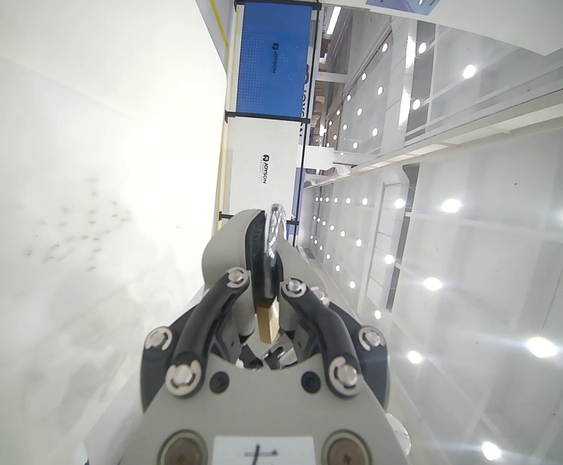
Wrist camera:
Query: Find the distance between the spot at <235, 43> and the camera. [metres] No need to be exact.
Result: It's about 2.85 metres away.
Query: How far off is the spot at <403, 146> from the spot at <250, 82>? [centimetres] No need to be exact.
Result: Best guess: 837 centimetres.
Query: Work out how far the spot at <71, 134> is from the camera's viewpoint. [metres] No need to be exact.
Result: Around 0.16 metres.
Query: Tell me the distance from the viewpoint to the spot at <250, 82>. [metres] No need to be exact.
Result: Approximately 2.91 metres.
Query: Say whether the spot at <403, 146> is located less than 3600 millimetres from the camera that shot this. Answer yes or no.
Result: no
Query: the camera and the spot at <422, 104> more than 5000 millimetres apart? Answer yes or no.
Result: yes
